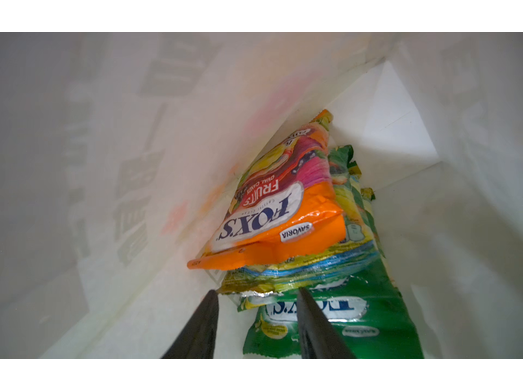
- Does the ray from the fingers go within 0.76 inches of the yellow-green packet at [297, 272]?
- no
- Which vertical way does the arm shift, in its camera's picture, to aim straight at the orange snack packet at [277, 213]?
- up
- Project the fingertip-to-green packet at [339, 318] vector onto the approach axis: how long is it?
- ~0.9 inches
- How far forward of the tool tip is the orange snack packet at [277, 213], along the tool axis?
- ~2.3 inches
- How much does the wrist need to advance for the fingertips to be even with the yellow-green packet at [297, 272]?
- ~1.5 inches
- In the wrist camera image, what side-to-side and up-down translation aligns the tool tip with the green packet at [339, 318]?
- right: 2.5 inches, down: 2.1 inches
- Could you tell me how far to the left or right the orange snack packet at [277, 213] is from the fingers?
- right: 0.7 inches
